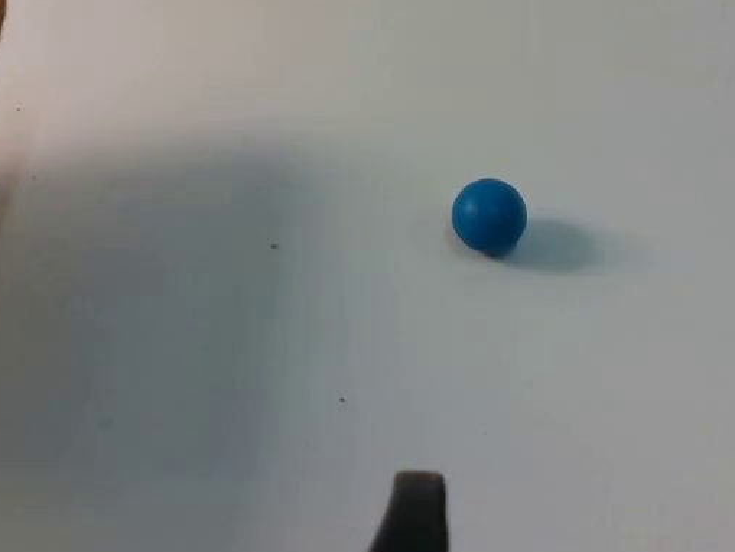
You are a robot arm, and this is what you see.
| depth reading for the ball at <491, 216> (m) | 0.499 |
| viewer distance to the point at <57, 124> (m) | 0.631 |
| 3D distance between the ball at <491, 216> and the point at <614, 470> (m) | 0.157 |
